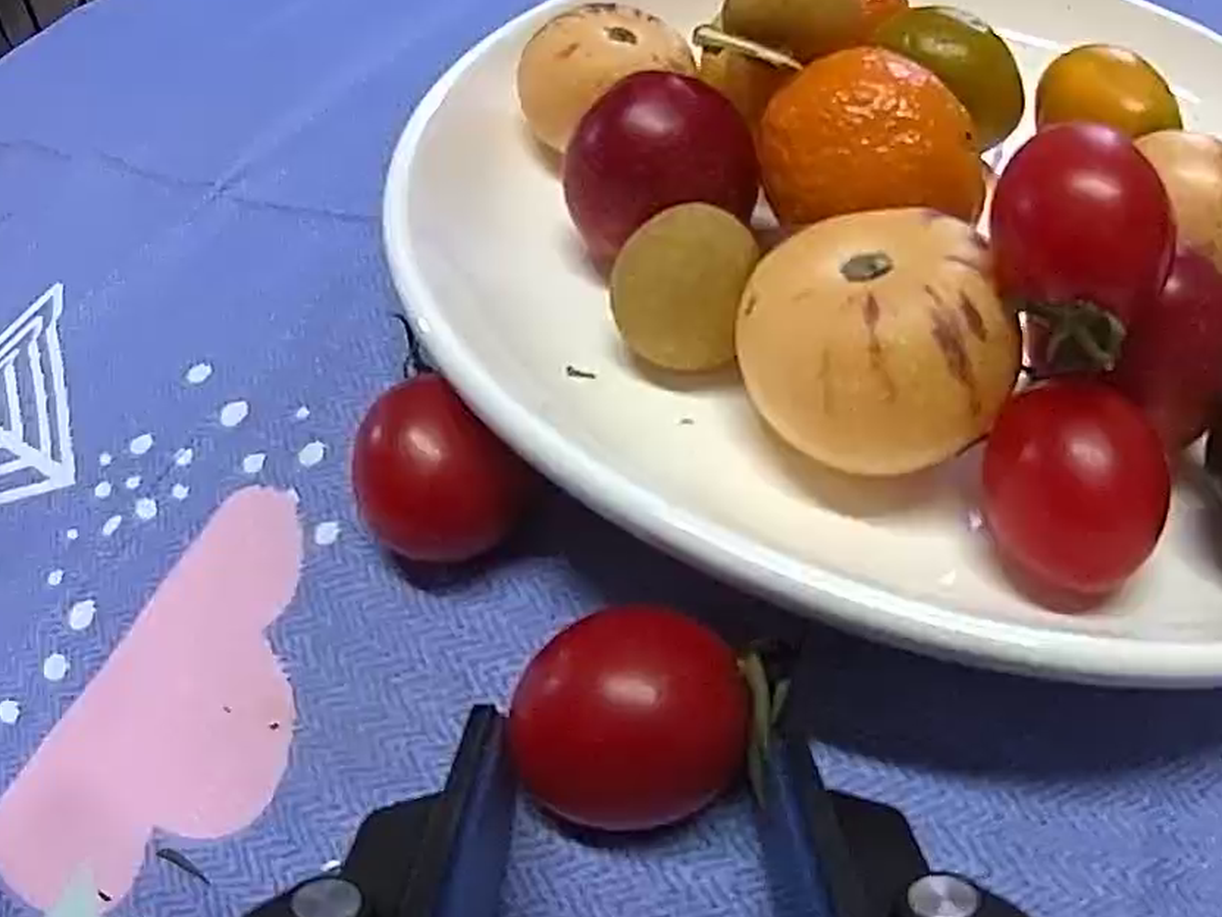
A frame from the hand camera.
(1) After a horizontal flip of the picture, which one should I tell a viewer is the leftmost, the orange @ (865, 130) or the cherry tomato @ (629, 713)?
1. the orange
2. the cherry tomato
Solution: 1.
(2) If the box drawn around the cherry tomato @ (629, 713) is expanded until it covers the orange @ (865, 130) too, which vertical edge of the box stays where it was, the left or right one?
1. left
2. right
Solution: 1.
